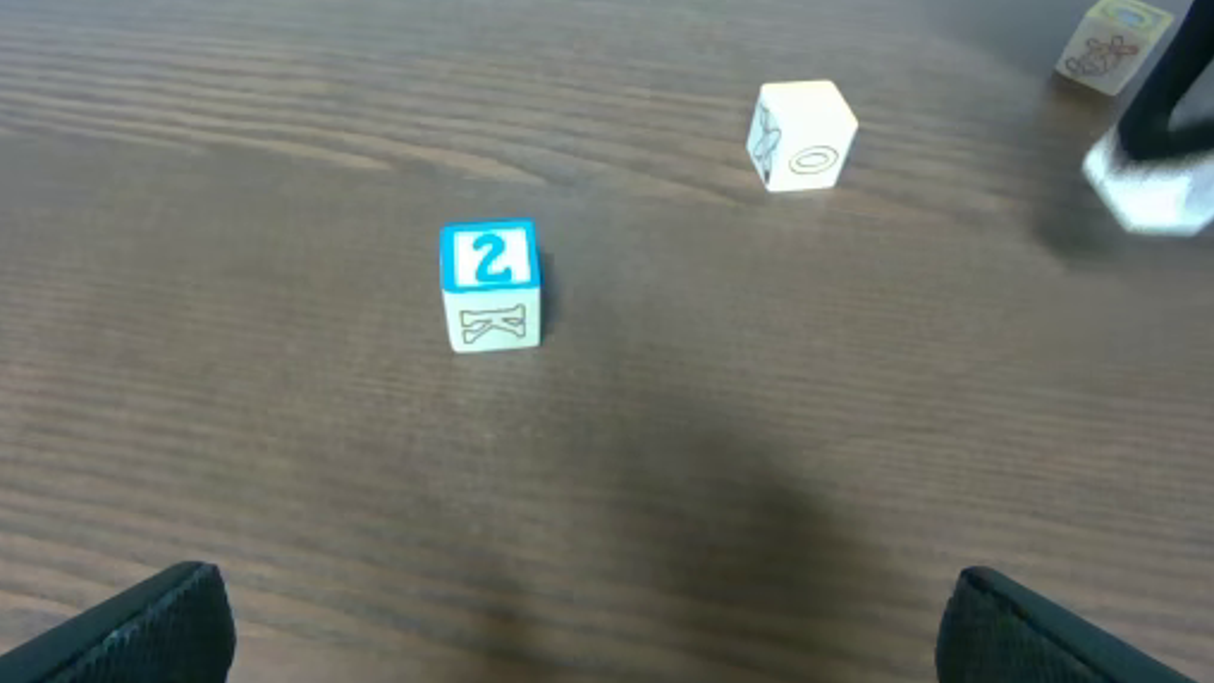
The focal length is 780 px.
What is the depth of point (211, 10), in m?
0.376
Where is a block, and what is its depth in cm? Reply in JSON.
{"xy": [804, 127], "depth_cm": 29.0}
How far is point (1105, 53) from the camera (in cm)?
35.2
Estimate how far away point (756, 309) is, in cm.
27.3
